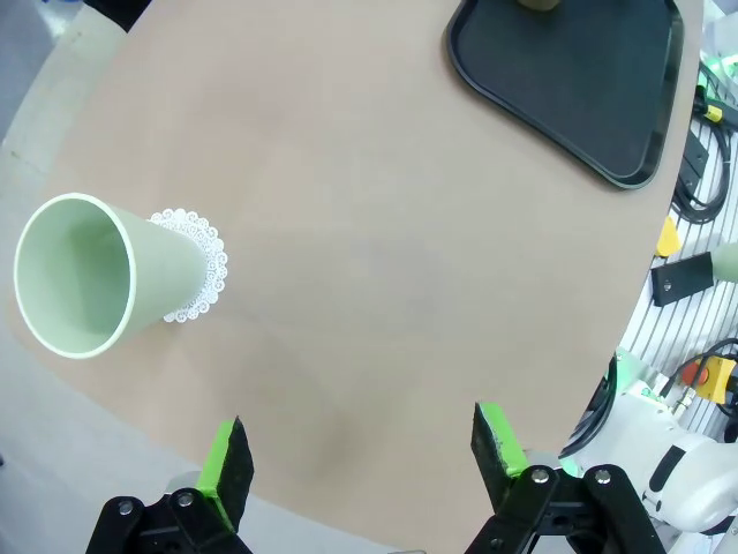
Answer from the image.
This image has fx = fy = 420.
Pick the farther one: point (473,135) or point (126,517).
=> Point (473,135).
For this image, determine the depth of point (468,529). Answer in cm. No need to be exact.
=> About 38 cm.
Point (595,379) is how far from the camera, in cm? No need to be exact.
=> About 38 cm.
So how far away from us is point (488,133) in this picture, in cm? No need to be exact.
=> About 36 cm.
